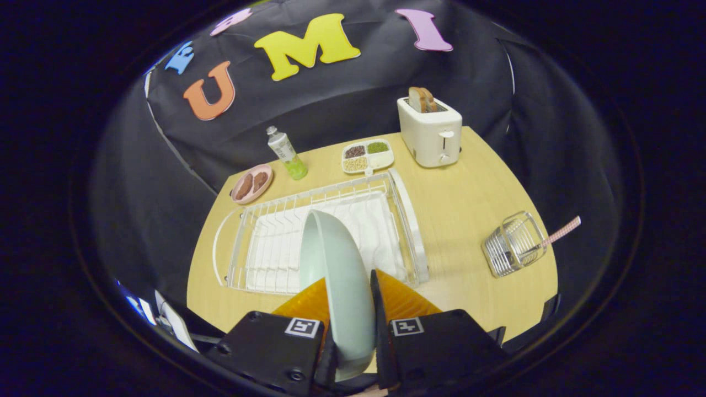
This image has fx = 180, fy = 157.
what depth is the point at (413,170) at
It's 493 mm away.
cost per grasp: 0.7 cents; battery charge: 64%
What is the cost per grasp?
0.7 cents
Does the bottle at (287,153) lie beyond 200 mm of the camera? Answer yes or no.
yes
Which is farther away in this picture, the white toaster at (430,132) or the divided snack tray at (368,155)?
I'd go with the divided snack tray.
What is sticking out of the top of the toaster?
Slices of bread are sticking out of the toaster's slots.
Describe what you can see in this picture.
Your gripper holds a pale green dish over a white dish rack on a light wooden table, with a toaster, a bottle, a divided dish, a pink plate and a wire basket around it, and colourful letters on a black backdrop behind.
